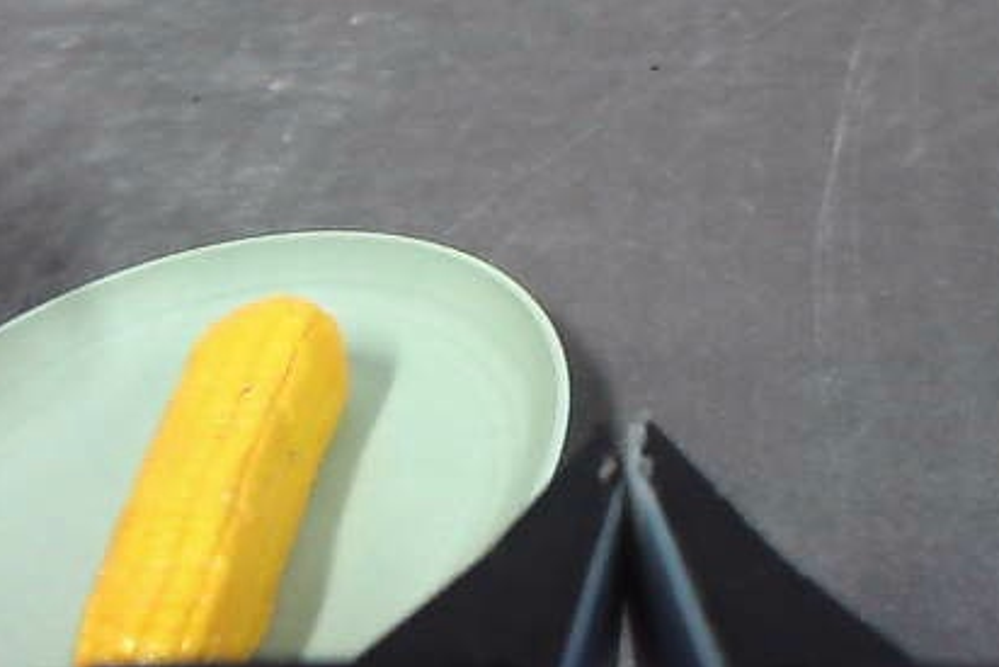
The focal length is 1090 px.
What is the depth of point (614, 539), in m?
0.11
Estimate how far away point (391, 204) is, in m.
0.44
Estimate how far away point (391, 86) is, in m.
0.53
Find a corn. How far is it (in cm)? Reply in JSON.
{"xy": [202, 542], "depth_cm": 24.3}
